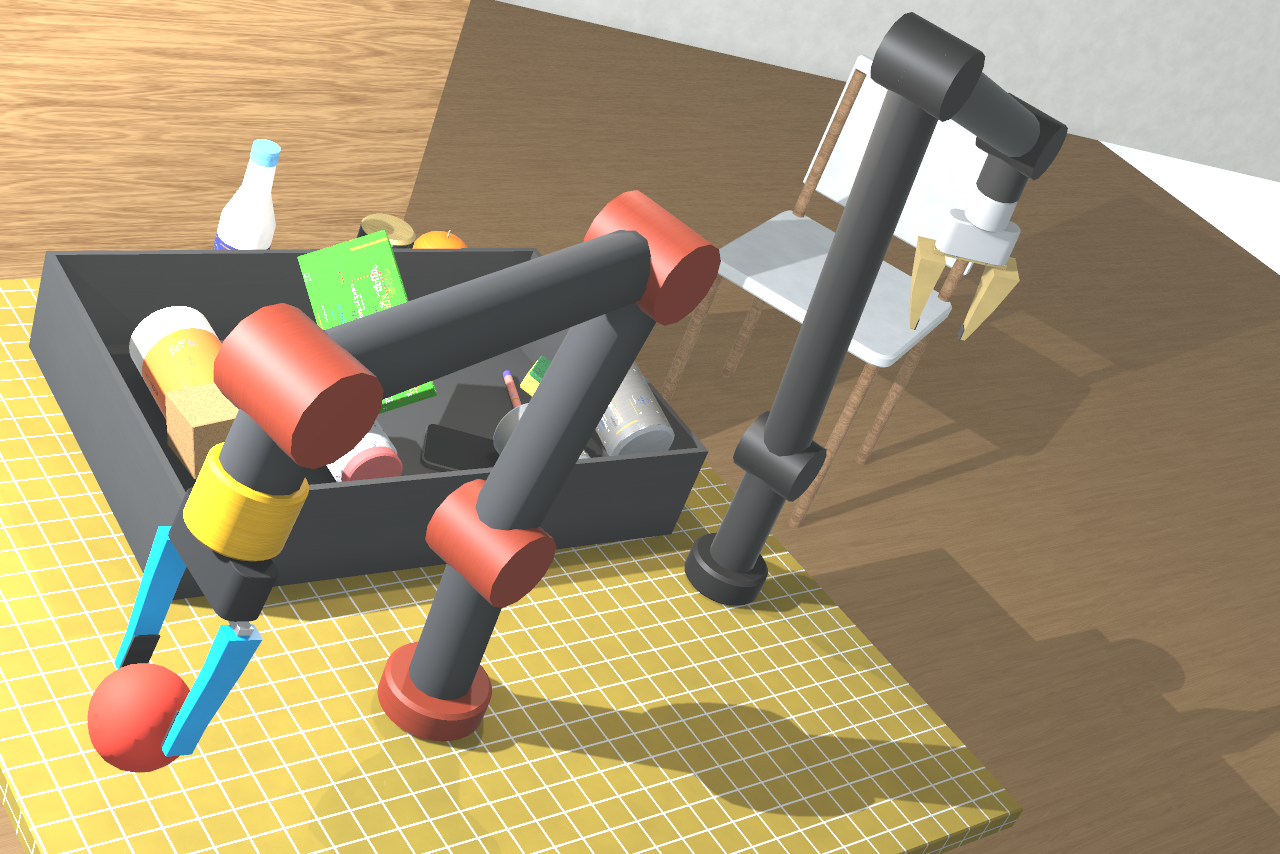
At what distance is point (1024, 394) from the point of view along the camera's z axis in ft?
15.21

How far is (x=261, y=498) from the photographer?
1.17 meters

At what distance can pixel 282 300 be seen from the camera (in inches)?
77.88

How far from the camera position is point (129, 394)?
1.64 meters

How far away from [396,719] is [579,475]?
0.35 metres

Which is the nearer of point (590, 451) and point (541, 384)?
point (541, 384)

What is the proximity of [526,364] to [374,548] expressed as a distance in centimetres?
48.8

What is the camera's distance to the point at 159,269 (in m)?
1.86

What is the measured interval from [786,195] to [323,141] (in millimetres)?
2888

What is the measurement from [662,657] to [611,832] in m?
0.26

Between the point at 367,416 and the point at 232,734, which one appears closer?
the point at 367,416

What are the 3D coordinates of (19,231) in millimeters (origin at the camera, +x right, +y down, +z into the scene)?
(-795, -250, 2239)

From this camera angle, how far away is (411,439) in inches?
76.33

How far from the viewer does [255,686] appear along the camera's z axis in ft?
5.12

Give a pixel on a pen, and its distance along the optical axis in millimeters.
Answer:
[511,388], 2074 millimeters

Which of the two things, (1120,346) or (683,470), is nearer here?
(683,470)

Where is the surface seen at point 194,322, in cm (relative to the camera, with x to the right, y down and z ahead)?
(-46.5, -10.9, 182.4)

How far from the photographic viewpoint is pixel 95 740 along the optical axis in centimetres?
125.5
